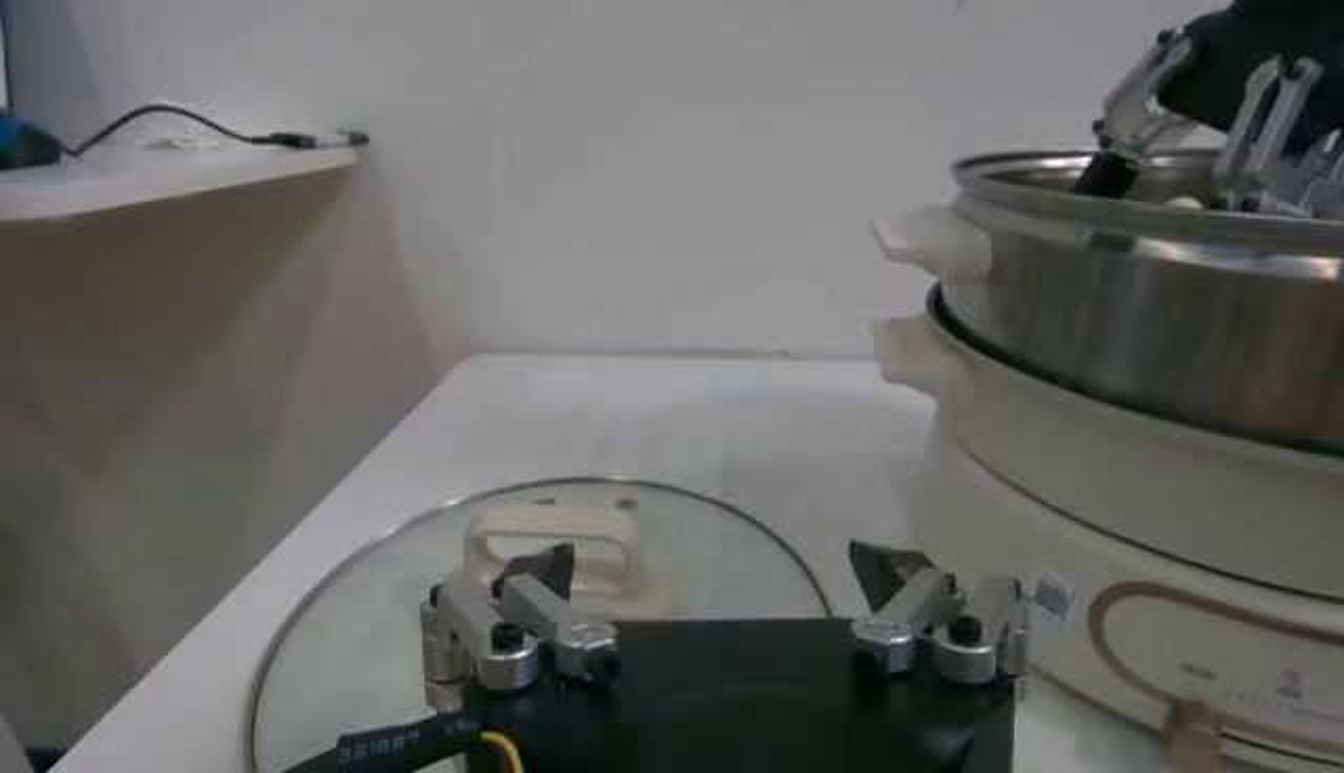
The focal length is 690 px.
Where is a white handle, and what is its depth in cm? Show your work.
Pixel: (927, 238)
Opposite edges: (878, 243), (990, 243)
Span in pixels = 990 − 878 = 112 px
True span ≈ 4.7 cm
Depth = focal length × true span / span in pixels = 690 × 4.7 / 112 = 29.0 cm
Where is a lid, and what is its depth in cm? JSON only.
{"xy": [652, 568], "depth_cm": 35.4}
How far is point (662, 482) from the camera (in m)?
0.492
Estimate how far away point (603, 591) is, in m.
0.337
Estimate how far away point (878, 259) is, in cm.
66.6
